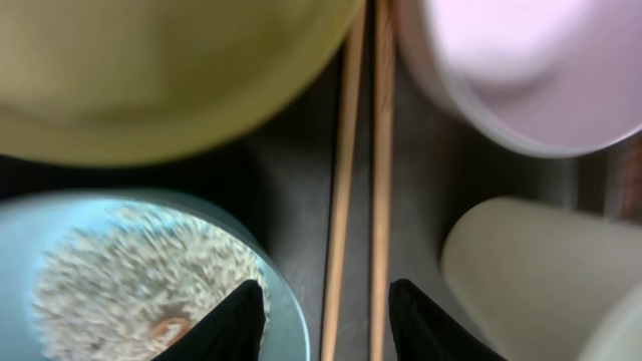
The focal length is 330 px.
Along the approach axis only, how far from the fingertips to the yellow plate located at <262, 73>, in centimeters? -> 6 cm
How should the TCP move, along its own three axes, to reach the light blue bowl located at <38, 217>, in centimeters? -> left 10 cm, up 1 cm and forward 3 cm
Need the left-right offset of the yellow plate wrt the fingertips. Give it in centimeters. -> left 2 cm
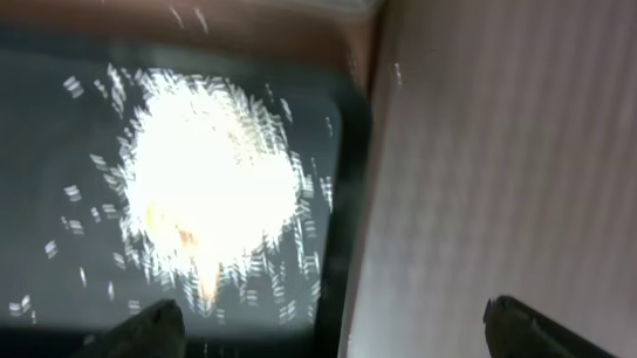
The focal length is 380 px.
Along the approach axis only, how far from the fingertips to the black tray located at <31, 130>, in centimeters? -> 13 cm
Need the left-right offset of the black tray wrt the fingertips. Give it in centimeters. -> left 16 cm
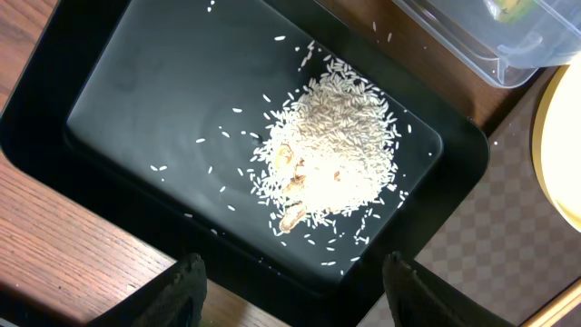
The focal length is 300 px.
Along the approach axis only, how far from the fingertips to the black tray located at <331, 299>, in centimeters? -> 10 cm
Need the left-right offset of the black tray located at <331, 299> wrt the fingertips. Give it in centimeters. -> right 3 cm
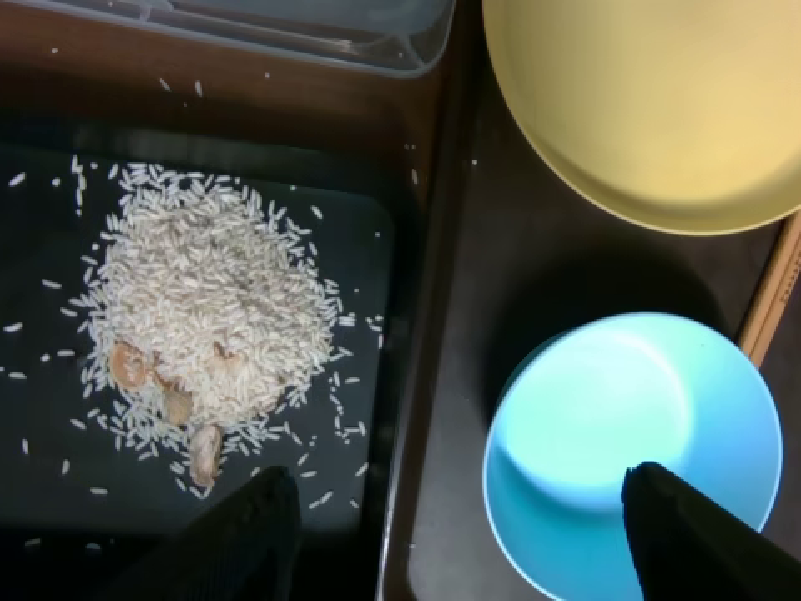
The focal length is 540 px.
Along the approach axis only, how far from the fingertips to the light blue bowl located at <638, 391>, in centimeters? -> 14 cm
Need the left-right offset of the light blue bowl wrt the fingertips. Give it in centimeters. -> right 8 cm
